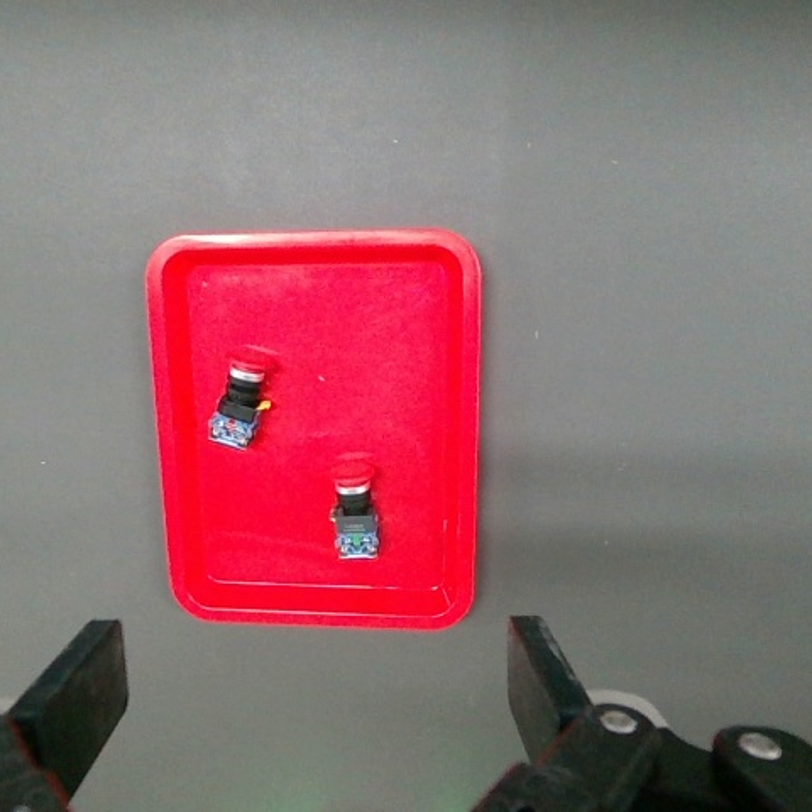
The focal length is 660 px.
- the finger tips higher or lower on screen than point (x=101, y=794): Higher
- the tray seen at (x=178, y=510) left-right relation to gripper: Left
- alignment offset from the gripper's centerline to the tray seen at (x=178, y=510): 0.150 meters left and 0.059 meters down
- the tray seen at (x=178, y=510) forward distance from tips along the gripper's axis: 0.407 meters
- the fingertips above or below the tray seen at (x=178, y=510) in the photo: Below
